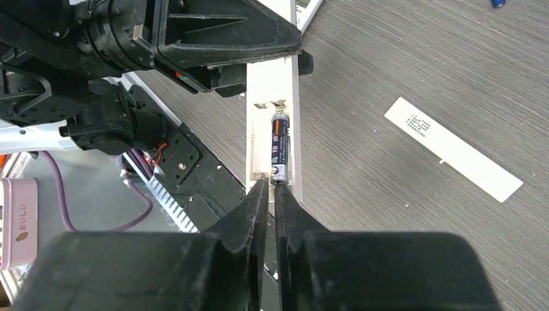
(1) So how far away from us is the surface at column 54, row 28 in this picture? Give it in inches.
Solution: It's about 7.5 inches away.
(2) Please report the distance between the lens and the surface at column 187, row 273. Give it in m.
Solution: Approximately 0.032 metres.
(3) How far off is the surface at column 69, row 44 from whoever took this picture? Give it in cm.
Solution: Approximately 20.9 centimetres.
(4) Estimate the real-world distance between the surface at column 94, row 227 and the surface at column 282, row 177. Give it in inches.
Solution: It comes to 20.9 inches.
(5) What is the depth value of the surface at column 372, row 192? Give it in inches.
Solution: Looks like 13.3 inches.
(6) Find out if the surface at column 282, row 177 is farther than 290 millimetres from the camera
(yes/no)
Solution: No
